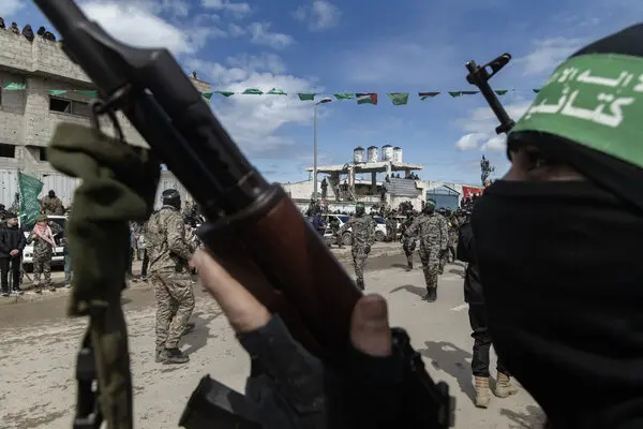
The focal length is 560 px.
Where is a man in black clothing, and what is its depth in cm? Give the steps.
Pixel: (479, 324)
Edges: (464, 223), (488, 403)
Span in the image = √((488 − 464)² + (403 − 223)²) = 182 px
Physical span ≈ 150.6 cm
Depth = focal length × physical span / span in the image = 560 × 150.6 / 182 = 463.4 cm
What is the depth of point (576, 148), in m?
1.836
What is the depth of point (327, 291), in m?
2.066
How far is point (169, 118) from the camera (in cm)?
200.4
